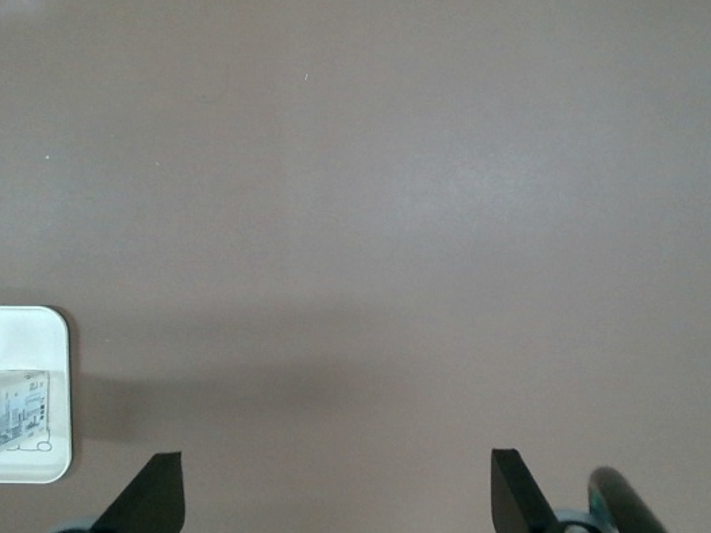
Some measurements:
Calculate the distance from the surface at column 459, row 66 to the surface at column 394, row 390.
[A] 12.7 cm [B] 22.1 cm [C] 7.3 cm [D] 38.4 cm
D

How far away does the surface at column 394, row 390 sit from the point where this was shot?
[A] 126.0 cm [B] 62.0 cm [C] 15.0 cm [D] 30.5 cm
B

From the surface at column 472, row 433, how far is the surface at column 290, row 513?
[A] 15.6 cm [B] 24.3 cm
B

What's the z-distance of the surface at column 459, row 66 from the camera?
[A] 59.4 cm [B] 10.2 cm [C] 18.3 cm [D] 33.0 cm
A

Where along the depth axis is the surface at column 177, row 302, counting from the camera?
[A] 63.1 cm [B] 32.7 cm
A

